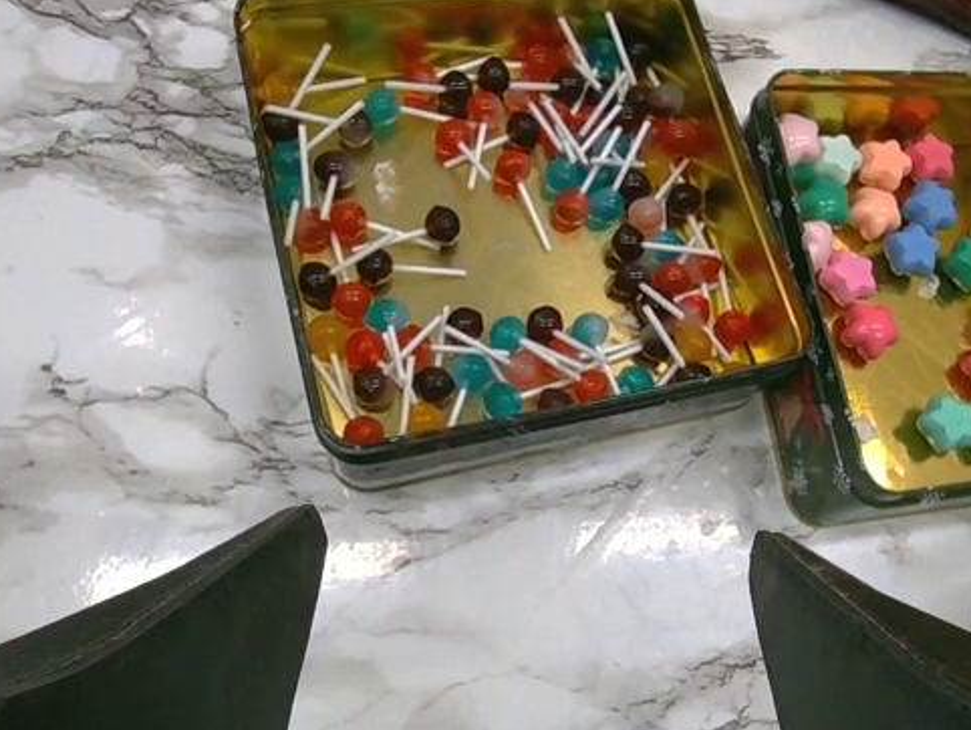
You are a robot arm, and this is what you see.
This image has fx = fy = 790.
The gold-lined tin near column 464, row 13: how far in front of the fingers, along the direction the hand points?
about 25.5 cm
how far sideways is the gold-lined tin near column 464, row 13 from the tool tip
left: 3.2 cm
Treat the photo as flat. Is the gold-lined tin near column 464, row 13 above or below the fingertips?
above
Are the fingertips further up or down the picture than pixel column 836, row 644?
up
